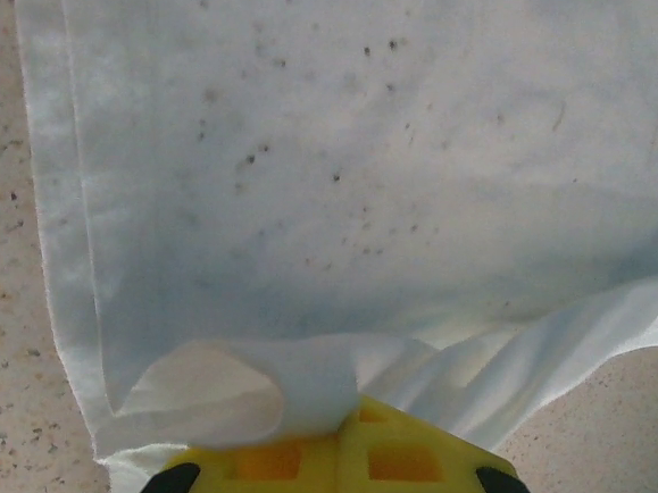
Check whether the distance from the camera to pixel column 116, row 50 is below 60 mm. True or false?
false
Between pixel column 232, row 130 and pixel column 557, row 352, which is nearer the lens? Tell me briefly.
Pixel column 232, row 130.
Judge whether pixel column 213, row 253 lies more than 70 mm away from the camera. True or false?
true
